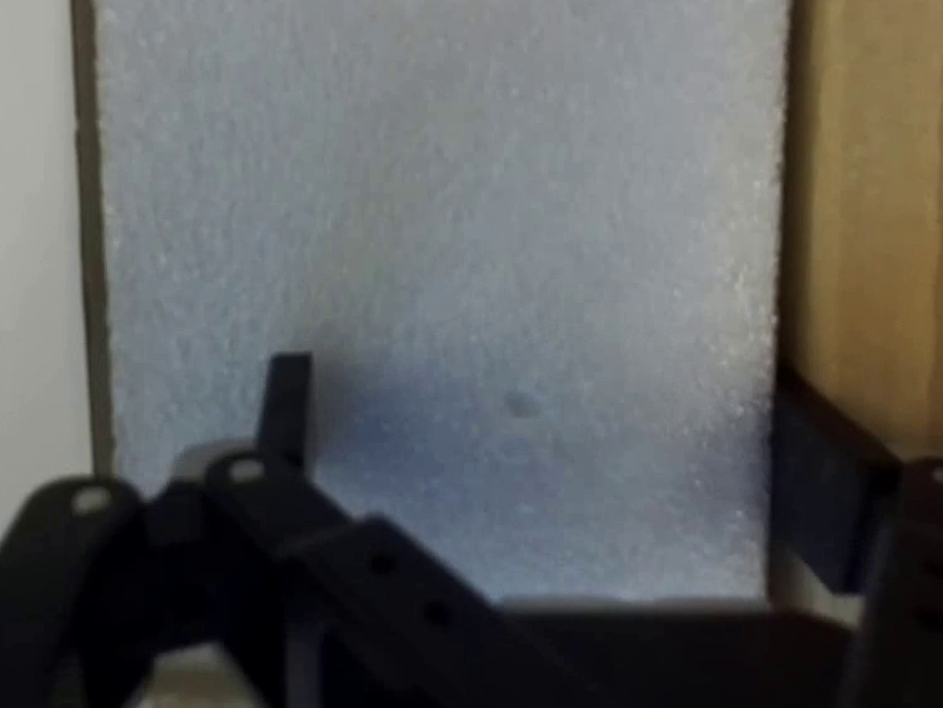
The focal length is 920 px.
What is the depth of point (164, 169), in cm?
16.3
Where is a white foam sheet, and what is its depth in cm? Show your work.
Location: (440, 34)
Opposite edges: (105, 220), (776, 220)
Size in pixels = 776 - 105 = 671 px
Real size ~ 11.5 cm
Depth = focal length * real size / size in pixels = 920 * 11.5 / 671 = 15.8 cm
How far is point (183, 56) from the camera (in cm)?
16.1
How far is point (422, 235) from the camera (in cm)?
15.9
